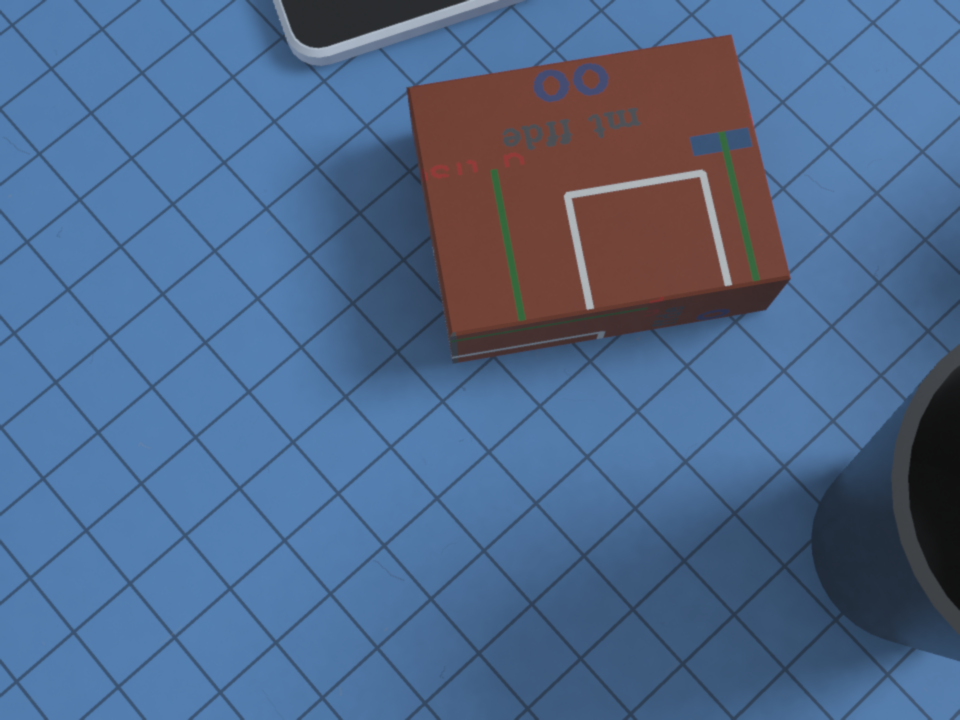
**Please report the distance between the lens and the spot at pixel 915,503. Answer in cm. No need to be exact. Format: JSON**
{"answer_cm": 33}

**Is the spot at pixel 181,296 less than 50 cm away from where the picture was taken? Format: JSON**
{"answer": true}

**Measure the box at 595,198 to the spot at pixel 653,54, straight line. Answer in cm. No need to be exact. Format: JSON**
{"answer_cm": 4}

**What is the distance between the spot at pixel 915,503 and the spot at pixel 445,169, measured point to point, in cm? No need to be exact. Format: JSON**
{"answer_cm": 15}

